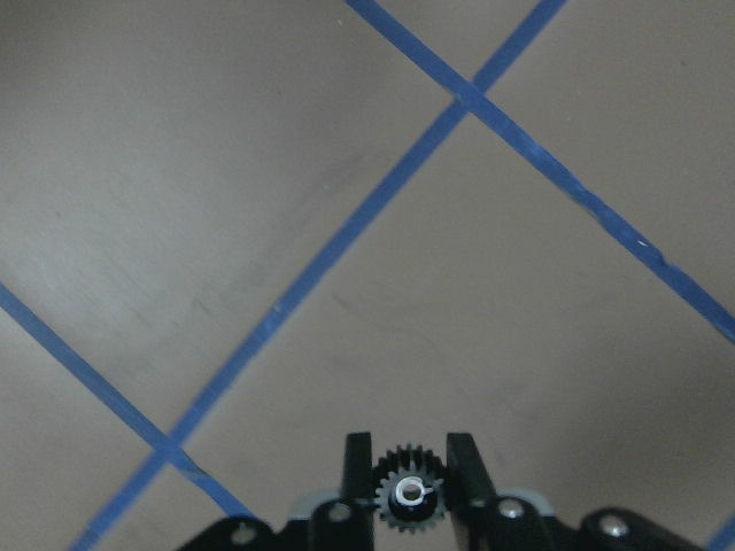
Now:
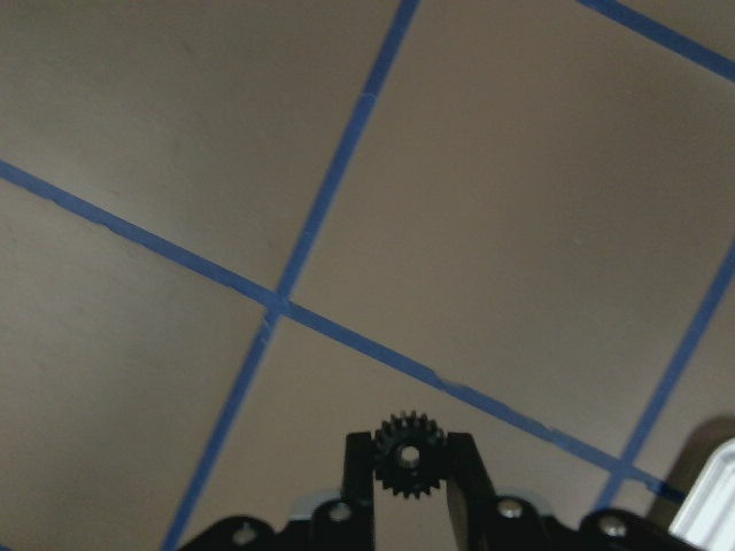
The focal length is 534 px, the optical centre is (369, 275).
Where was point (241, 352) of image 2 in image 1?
out of view
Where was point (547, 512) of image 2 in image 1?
on the gripper
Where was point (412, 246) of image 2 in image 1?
out of view
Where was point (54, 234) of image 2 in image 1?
out of view
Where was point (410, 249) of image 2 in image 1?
out of view
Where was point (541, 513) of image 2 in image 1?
on the gripper
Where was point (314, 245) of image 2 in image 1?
out of view
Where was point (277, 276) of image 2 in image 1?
out of view
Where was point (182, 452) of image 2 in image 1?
out of view
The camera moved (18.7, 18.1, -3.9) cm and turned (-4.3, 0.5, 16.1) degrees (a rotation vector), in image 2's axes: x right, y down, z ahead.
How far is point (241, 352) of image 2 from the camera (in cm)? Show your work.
In image 1: out of view, so can't triangulate
Depth: about 33.9 cm
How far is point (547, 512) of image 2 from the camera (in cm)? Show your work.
In image 1: it moves with the camera, so can't triangulate
Depth: about 11.2 cm
